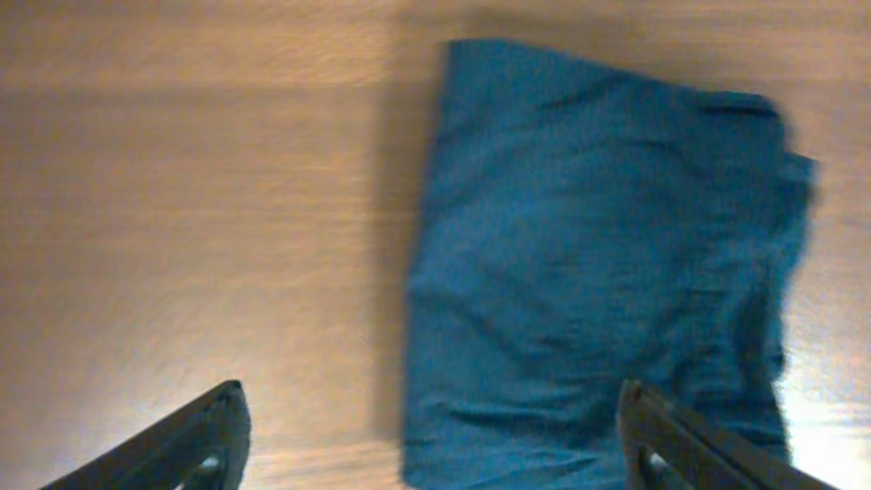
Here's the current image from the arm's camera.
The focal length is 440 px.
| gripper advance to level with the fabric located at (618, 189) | 16.7 cm |
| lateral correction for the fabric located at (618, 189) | Right by 10.2 cm |
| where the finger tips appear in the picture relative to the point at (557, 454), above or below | Above |
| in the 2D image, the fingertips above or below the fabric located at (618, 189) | Below |
